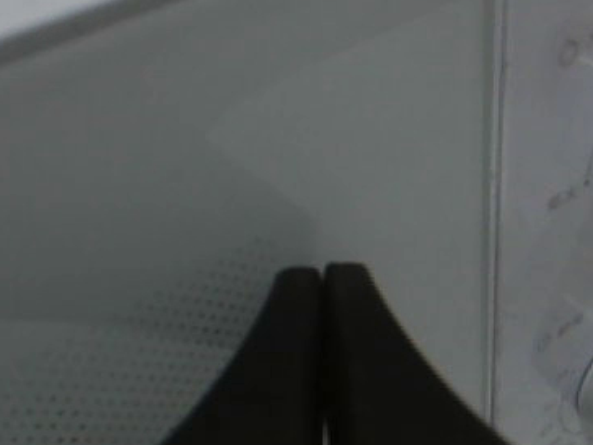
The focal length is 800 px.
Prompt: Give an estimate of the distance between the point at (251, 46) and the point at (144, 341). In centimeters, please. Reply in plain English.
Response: Looks like 4.5 centimetres.

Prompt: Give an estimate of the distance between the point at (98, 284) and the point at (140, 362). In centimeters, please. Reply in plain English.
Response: Looks like 1.7 centimetres.

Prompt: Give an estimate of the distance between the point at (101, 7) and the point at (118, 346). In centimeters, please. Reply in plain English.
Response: Looks like 4.9 centimetres.

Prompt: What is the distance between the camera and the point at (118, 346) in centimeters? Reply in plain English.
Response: Looks like 11.4 centimetres.

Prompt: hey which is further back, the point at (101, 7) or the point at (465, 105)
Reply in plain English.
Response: the point at (465, 105)

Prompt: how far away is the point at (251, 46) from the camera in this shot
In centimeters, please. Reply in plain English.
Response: Somewhere near 10.2 centimetres.

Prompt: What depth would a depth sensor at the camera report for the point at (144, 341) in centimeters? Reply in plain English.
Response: Roughly 11.7 centimetres.

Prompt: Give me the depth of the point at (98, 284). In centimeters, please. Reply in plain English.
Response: Roughly 10.7 centimetres from the viewpoint.

